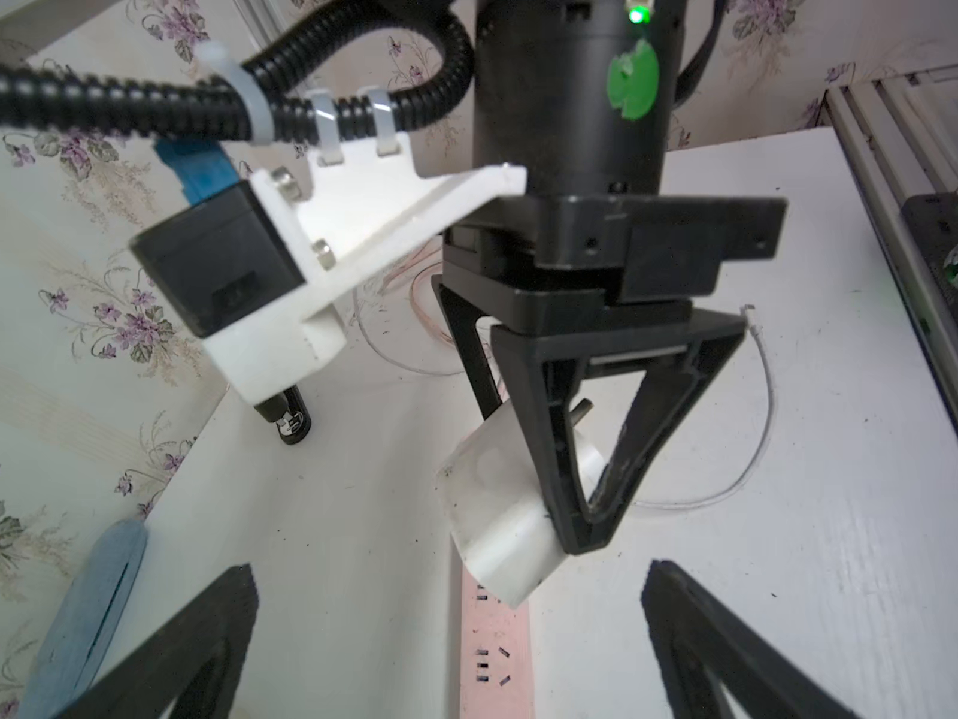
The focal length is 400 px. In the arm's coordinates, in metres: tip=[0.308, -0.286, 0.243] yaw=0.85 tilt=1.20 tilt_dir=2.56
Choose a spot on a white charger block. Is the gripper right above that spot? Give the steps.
White charger block: at (500, 529)
Going straight down, the gripper lands at: (576, 669)
Gap right in the image: about 0.003 m
Gap up in the image: about 0.022 m
Image right, in the arm's axes = (cos(yaw), sin(yaw)) = (cos(0.85), sin(0.85)) = (0.660, 0.751)
Image up, in the arm's axes = (-sin(yaw), cos(yaw)) = (-0.751, 0.660)
Move = gap right * image right + gap up * image up = 0.003 * (0.660, 0.751) + 0.022 * (-0.751, 0.660) = (-0.015, 0.017) m
Goal = tip + move = (0.308, -0.286) + (-0.015, 0.017) = (0.293, -0.269) m
Distance to move = sqrt((-0.015)^2 + 0.017^2) = 0.023 m
Lined up (within 0.02 m)? 0.023 >= 0.02, so no
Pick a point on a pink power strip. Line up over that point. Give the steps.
Pink power strip: at (497, 659)
Going straight down, the gripper lands at: (576, 669)
Gap right in the image: about -0.045 m
Gap up in the image: about 0.004 m
Image right, in the arm's axes = (cos(yaw), sin(yaw)) = (cos(0.85), sin(0.85)) = (0.660, 0.751)
Image up, in the arm's axes = (-sin(yaw), cos(yaw)) = (-0.751, 0.660)
Move = gap right * image right + gap up * image up = -0.045 * (0.660, 0.751) + 0.004 * (-0.751, 0.660) = (-0.033, -0.031) m
Goal = tip + move = (0.308, -0.286) + (-0.033, -0.031) = (0.275, -0.317) m
Distance to move = sqrt((-0.033)^2 + (-0.031)^2) = 0.045 m
Already lined up (within 0.02 m)? 0.045 >= 0.02, so no
